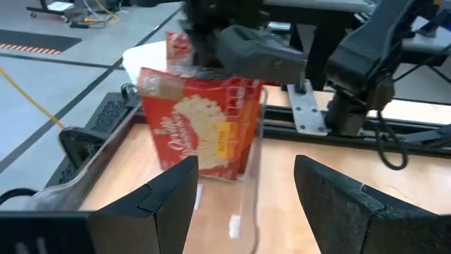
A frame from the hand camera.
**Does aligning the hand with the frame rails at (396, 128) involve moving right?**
yes

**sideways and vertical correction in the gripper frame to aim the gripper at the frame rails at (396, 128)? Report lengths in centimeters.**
28.4 centimeters to the right and 7.9 centimeters down

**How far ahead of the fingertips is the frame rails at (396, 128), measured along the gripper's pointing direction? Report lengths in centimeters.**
27.5 centimeters

